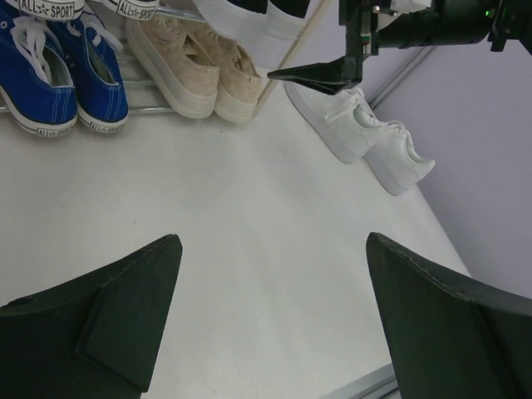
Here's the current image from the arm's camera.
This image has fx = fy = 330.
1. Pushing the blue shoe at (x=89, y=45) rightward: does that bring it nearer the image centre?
yes
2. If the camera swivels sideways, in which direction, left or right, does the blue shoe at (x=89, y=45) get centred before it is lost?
left
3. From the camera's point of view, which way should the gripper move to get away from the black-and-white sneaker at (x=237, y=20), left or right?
right
